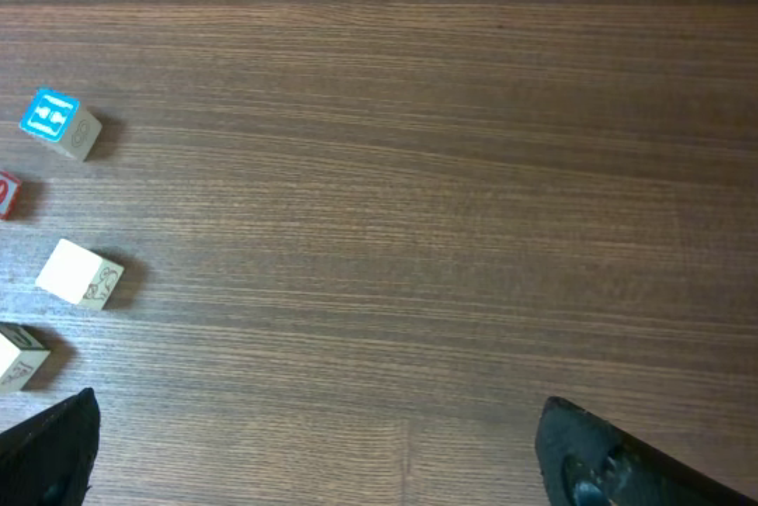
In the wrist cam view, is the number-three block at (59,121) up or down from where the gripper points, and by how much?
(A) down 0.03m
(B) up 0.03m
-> B
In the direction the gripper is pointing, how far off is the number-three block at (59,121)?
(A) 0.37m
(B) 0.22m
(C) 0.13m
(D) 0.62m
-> B
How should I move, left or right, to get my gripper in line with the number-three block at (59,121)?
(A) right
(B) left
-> B
